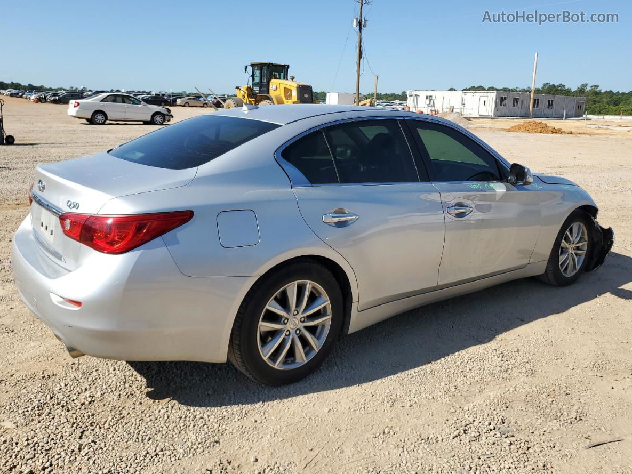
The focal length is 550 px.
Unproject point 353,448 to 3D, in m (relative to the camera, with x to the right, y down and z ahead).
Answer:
(0.19, 1.07, 2.81)

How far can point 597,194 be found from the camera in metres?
10.3

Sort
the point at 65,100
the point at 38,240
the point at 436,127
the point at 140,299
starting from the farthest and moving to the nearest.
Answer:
the point at 65,100 > the point at 436,127 > the point at 38,240 > the point at 140,299

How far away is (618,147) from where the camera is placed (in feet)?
75.5

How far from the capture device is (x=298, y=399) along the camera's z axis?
3.24m

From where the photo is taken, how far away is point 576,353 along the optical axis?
12.9 feet

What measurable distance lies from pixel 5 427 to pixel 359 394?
1.92m

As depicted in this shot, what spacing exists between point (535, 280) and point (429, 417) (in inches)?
111

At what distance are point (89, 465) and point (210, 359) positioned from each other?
765 millimetres

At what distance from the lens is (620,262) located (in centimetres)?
610

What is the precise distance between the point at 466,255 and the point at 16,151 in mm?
13802

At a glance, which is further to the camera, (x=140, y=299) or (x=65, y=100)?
(x=65, y=100)

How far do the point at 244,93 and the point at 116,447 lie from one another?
3227 cm

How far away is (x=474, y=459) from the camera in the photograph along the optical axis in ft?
9.04

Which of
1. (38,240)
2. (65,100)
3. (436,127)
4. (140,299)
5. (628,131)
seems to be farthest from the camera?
(65,100)

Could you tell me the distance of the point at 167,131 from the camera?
3.96 meters

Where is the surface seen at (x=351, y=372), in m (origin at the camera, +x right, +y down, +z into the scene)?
(0.23, 0.87, 3.55)

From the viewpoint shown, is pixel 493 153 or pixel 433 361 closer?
pixel 433 361

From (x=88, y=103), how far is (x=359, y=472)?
28.6 metres

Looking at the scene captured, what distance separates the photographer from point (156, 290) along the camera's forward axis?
2721mm

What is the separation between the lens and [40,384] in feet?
10.6

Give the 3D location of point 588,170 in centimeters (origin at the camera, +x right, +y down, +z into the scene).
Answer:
(705, -173, 1424)
